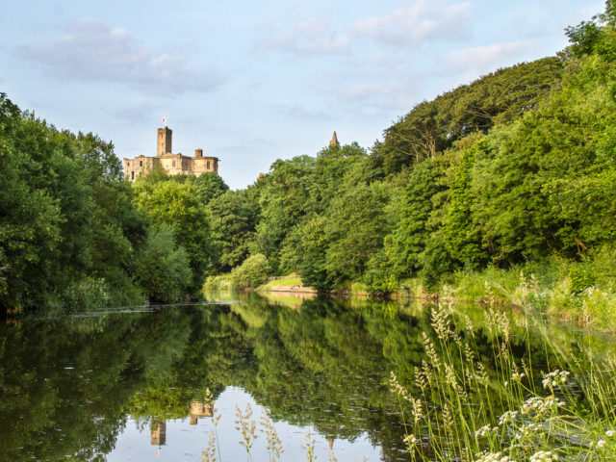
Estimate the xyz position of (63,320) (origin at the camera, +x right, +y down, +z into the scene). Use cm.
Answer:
(-979, 360, 2366)

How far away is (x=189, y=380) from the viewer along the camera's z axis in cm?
1109

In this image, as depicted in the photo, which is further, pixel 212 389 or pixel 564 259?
pixel 564 259

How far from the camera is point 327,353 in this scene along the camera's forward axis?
1569cm

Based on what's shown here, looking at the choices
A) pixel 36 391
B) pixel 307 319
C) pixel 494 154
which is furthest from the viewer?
pixel 494 154

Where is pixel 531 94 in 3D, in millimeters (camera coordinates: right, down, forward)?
(21512, -13092, 56875)

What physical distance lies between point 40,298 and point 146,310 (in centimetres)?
812

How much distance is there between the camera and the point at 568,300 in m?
24.0

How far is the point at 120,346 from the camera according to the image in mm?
15688

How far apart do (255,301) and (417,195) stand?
638 inches

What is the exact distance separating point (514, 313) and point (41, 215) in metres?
20.9

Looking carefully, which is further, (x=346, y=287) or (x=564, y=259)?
(x=346, y=287)

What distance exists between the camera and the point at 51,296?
85.4ft

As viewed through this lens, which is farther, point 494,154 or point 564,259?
point 494,154

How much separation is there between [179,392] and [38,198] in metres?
14.7

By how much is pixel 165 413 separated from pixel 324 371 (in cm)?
479

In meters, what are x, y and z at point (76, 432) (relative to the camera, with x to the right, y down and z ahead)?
(-2.84, 2.47, 7.25)

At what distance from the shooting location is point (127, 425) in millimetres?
7781

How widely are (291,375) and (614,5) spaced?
17.6m

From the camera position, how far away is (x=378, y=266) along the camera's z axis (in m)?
57.1

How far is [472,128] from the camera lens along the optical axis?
64.1m

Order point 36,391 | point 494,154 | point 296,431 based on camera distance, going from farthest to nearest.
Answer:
point 494,154 > point 36,391 > point 296,431

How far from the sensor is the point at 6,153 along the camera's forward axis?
19.8 metres
